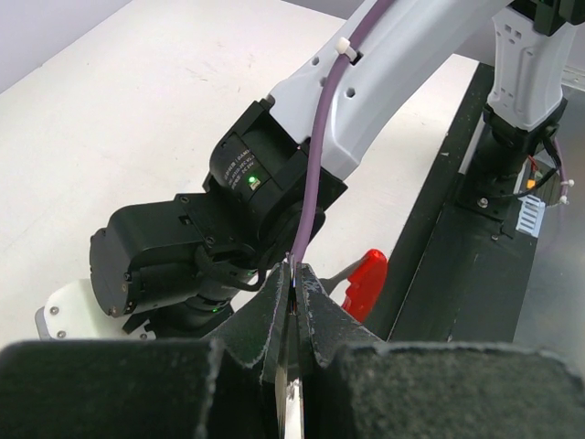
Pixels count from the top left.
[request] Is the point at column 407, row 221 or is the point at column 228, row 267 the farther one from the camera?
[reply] point at column 407, row 221
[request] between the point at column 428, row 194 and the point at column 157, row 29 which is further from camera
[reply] point at column 157, row 29
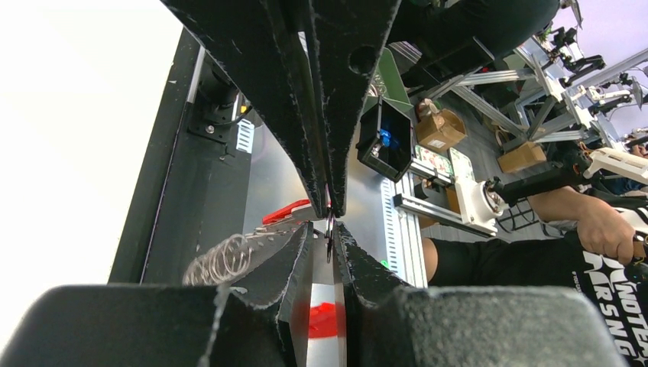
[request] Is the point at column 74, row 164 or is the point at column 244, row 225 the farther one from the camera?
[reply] point at column 244, row 225
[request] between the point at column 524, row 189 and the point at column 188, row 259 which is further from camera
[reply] point at column 524, row 189
